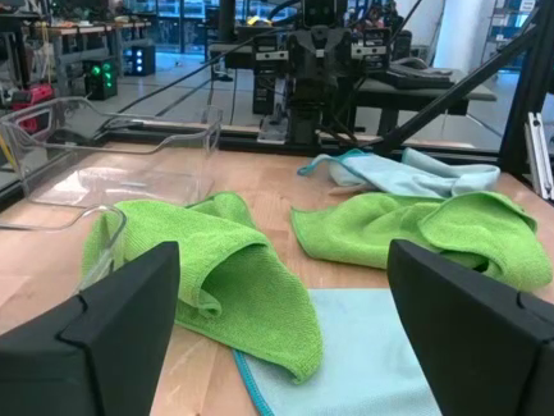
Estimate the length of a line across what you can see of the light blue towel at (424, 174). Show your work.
Actual size ≈ 25.7 cm
Edges: (314, 160), (495, 183)
Size in the image = √((495 - 314)² + (183 - 160)²) = 182 px
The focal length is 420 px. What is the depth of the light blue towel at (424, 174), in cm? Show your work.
Distance = focal length · actual size / size in the image = 420 · 25.7 / 182 = 59.3 cm
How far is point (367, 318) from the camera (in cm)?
34.8
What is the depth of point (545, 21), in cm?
62.3
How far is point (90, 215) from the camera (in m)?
0.50
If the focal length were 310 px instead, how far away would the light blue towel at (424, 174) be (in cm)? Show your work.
Distance = focal length · actual size / size in the image = 310 · 25.7 / 182 = 43.8 cm
